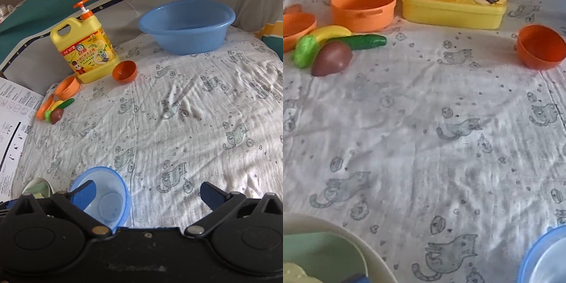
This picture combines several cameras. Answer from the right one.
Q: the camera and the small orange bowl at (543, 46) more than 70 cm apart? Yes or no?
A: no
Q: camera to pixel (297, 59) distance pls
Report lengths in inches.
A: 14.4
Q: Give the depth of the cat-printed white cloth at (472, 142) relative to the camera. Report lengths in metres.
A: 0.305
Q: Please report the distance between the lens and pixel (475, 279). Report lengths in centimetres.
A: 21.5
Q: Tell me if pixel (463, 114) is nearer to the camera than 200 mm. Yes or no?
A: no
